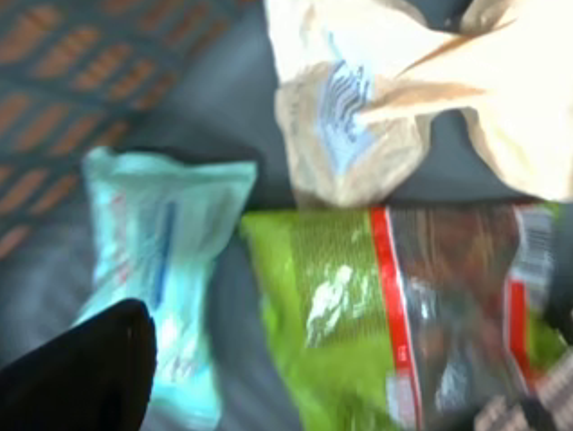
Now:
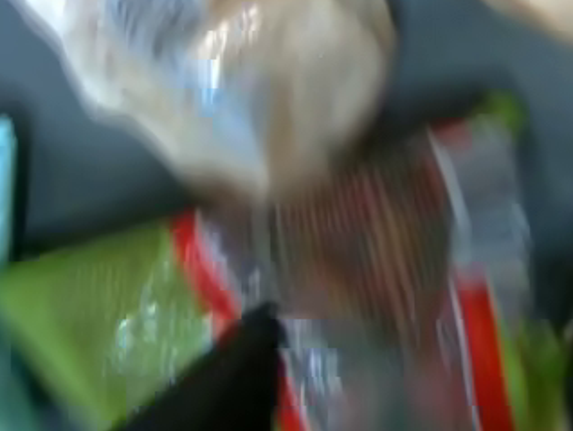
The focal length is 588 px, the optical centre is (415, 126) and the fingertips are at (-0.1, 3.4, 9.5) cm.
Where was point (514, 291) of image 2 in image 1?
[538, 292]
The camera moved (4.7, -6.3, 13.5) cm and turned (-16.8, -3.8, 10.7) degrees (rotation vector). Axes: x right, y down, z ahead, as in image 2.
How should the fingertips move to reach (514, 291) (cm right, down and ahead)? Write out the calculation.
Same point in image 1: (538, 292)
Lens distortion: small
Without the rotation = (538, 292) rotated by (16.8, 3.8, -10.7) degrees = (587, 89)
Shift in y = 89 - 291 = -202 px
Pixels from centre = 89 - 126 = -37 px
Depth = (focal length * move down - pixels from centre * move ahead) / shift = (588 * (-6.3) - (-37) * 13.5) / (-202) = (-3704.4 - (-499.5)) / (-202) = -3204.9 / (-202) = 15.9 cm
Right of the camera = (x - centre x) * depth / focal length = (514 - 415) * 15.9 / 588 = 2.7 cm
Down from the camera = (y - centre y) * depth / focal length = (291 - 126) * 15.9 / 588 = 4.5 cm
Offset = (right, down, depth) - fingertips = (2.7, 4.5, 15.9) - (-0.1, 3.4, 9.5) = (2.8, 1.1, 6.4) cm
Between the fingers? no
